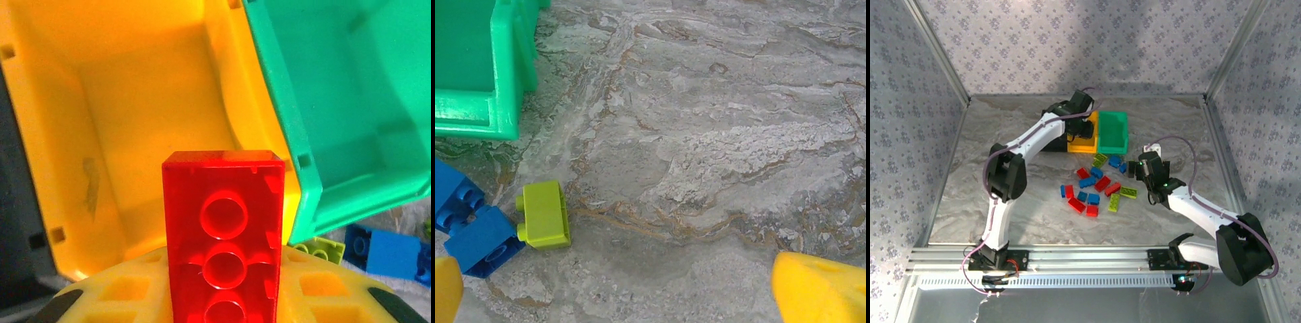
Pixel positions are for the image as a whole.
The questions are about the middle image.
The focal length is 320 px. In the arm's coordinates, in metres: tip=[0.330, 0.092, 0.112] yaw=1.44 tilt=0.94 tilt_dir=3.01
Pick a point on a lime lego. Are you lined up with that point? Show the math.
Lime lego: at (545, 214)
Going straight down, the gripper lands at: (617, 294)
Error right in the picture ≈ -0.037 m
Error up in the picture ≈ 0.037 m
Picture right, in the arm's axes = (cos(yaw), sin(yaw)) = (cos(1.44), sin(1.44)) = (0.130, 0.991)
Picture up, in the arm's axes = (-sin(yaw), cos(yaw)) = (-0.991, 0.130)
Move = error right * picture right + error up * picture up = -0.037 * (0.130, 0.991) + 0.037 * (-0.991, 0.130) = (-0.041, -0.032) m
New position = tip + move = (0.330, 0.092) + (-0.041, -0.032) = (0.289, 0.060) m
Length of the move = sqrt((-0.041)^2 + (-0.032)^2) = 0.052 m
Lined up (within 0.02 m)? 0.052 >= 0.02, so no
